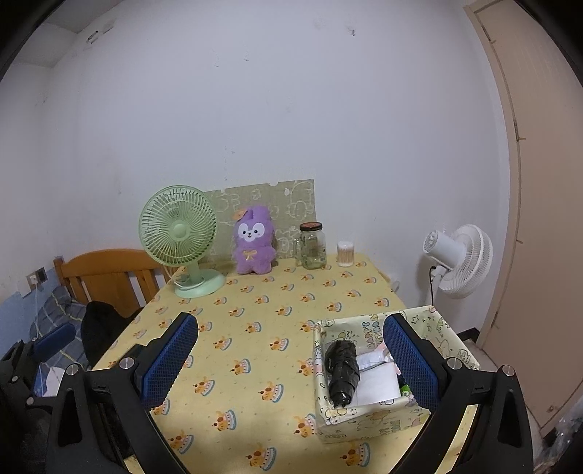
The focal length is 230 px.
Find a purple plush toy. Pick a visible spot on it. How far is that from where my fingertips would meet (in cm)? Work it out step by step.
Where the fingertips would meet: pixel (291, 313), depth ≈ 12.9 cm
Purple plush toy: pixel (254, 254), depth ≈ 70.7 cm
Forward = object depth - fingertip depth = 70.7 - 12.9 = 57.8 cm
Right of the fingertips ≈ -11.4 cm
Down from the fingertips ≈ -2.7 cm
Total distance = √(forward² + right² + down²) = √(57.8² + (-11.4)² + (-2.7)²) = 59.0 cm
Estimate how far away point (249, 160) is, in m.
0.719
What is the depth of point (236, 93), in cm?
63.1
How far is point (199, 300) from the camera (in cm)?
59.3
